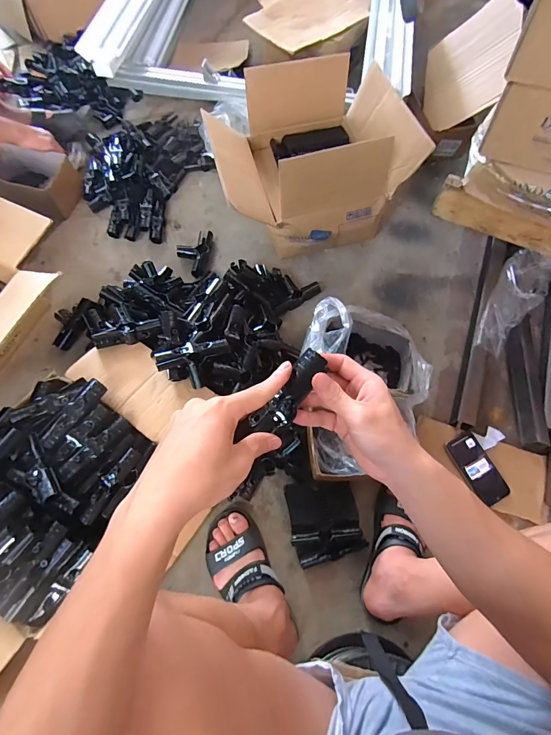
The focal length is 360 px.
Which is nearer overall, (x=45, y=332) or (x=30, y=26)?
(x=45, y=332)

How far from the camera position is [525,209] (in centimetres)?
80.2

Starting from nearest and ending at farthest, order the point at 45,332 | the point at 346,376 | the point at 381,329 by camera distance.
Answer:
1. the point at 346,376
2. the point at 381,329
3. the point at 45,332

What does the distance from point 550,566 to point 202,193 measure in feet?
3.654

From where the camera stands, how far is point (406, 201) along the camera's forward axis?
1053 mm

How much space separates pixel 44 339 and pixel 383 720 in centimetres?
97.4

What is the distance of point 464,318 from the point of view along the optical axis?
3.002 feet

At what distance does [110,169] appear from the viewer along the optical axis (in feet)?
3.288

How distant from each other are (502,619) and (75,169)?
52.08 inches

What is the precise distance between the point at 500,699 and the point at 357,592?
296mm

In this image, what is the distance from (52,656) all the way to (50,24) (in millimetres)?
1851

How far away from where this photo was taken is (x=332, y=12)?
115.8 centimetres

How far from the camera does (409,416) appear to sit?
0.706 m

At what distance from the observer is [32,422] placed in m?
0.616

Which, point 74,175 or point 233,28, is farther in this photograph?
point 233,28

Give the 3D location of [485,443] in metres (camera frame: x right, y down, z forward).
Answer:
(0.453, 0.165, 0.767)

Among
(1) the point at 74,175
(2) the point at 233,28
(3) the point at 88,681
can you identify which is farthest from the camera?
(2) the point at 233,28

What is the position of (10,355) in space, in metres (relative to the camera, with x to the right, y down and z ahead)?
(-0.611, -0.028, 0.819)

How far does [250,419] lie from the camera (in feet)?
1.174

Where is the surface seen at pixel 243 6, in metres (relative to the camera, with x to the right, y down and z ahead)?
(-0.132, -1.496, 1.474)

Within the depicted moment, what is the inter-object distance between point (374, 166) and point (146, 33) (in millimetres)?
873

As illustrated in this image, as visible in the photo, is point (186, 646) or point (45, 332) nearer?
point (186, 646)

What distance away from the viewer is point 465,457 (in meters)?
0.751
